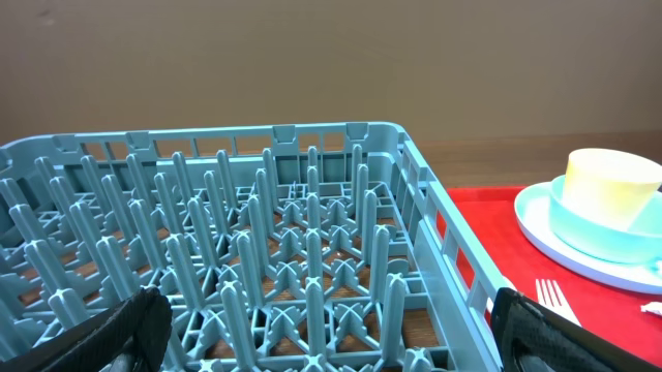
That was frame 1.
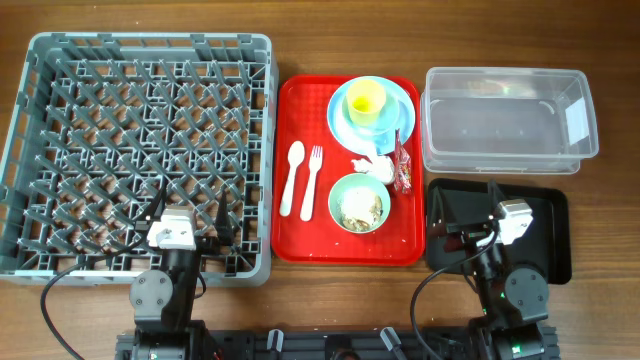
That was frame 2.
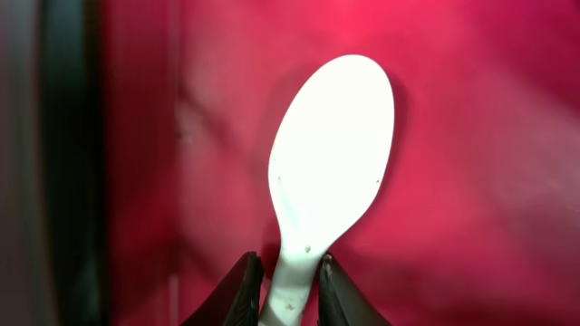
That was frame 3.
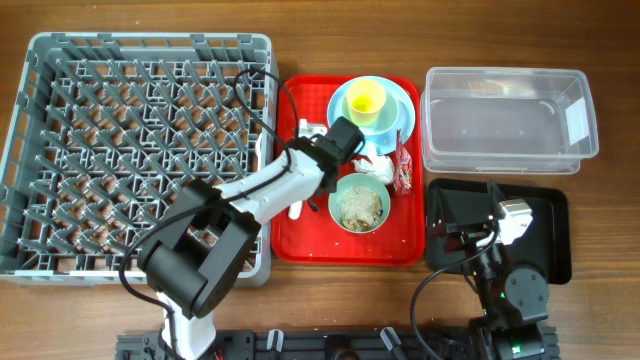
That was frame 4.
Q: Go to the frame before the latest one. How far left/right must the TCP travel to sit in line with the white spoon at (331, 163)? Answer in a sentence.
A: The side-to-side move that centers the gripper on the white spoon at (331, 163) is 13 mm to the right.
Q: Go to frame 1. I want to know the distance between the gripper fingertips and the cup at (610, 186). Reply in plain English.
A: Straight-line range from the fingertips to the cup at (610, 186): 344 mm.
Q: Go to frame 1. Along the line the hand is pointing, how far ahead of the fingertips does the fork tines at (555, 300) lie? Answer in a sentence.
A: The remaining forward travel before the fingers are even with the fork tines at (555, 300) is 154 mm.
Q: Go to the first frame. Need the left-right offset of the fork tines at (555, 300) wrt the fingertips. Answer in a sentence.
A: To be in line with the fork tines at (555, 300), the fingertips should slide 202 mm to the right.
